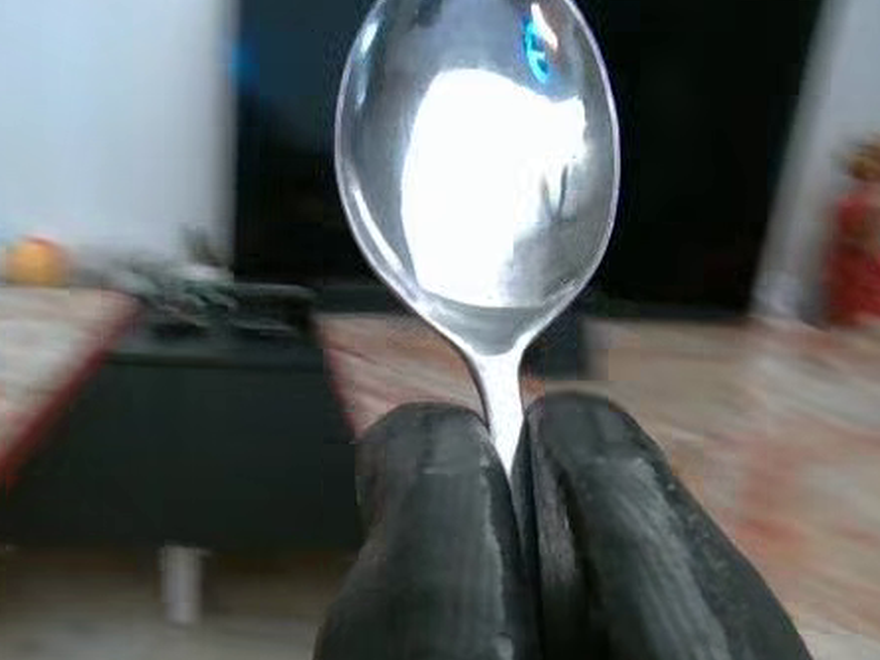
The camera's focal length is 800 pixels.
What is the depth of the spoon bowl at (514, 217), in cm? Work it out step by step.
Physical size ~ 4.0 cm
Edge pixels: (347, 217), (615, 217)
Size in pixels = 615 - 347 = 268 px
Distance from the camera = focal length * physical size / size in pixels = 800 * 4.0 / 268 = 11.9 cm
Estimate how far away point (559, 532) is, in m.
0.072
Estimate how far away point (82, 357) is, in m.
0.719
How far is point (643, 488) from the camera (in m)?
0.071
